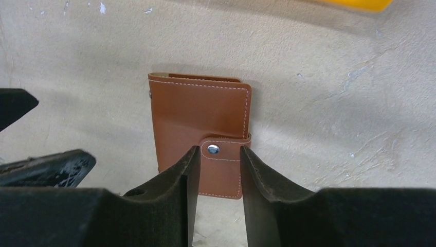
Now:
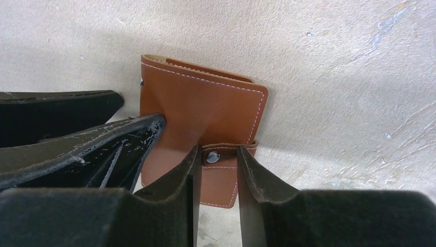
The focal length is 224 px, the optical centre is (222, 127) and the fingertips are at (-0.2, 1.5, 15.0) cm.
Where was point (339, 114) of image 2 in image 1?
[316, 136]
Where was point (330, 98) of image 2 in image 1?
[311, 123]
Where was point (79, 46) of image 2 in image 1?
[108, 61]
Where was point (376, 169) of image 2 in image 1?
[342, 180]
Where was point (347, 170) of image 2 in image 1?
[320, 180]
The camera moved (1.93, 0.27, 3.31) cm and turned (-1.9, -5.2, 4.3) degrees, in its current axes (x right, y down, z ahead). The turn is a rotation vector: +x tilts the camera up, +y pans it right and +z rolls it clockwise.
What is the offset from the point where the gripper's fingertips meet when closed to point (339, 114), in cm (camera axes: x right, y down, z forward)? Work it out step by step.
In image 1: (316, 136)
Lens distortion: small
With the camera's turn undone = (316, 136) rotated by (1.9, 5.2, -4.3) degrees = (341, 121)
Shift in y = 121 - 114 = 7 px, too small to triangulate
Estimated depth ≈ 13.6 cm
Right of the camera = (x - centre x) * depth / focal length = (339 - 222) * 13.6 / 224 = 7.1 cm
Down from the camera = (y - centre y) * depth / focal length = (114 - 127) * 13.6 / 224 = -0.8 cm
Offset = (right, down, depth) - fingertips = (7.1, -0.8, 13.6) - (-0.2, 1.5, 15.0) = (7.3, -2.3, -1.4) cm
Would the fingertips close on that exact spot? no
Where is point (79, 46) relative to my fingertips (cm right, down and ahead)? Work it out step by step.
In image 1: (108, 61)
Lens distortion: small
With the camera's turn undone = (108, 61) rotated by (1.9, 5.2, -4.3) degrees = (127, 64)
Shift in x = 127 - 79 = 48 px
Pixels from centre = 127 - 222 = -95 px
Depth = (focal length * move right - pixels from centre * move ahead) / shift = (224 * 1.93 - (-95) * 3.31) / 48 = (432.32 - (-314.45)) / 48 = 746.77 / 48 = 15.6 cm
Right of the camera = (x - centre x) * depth / focal length = (79 - 222) * 15.6 / 224 = -10.0 cm
Down from the camera = (y - centre y) * depth / focal length = (46 - 127) * 15.6 / 224 = -5.6 cm
Offset = (right, down, depth) - fingertips = (-10.0, -5.6, 15.6) - (-0.2, 1.5, 15.0) = (-9.8, -7.1, 0.6) cm
Would the fingertips close on that exact spot? no
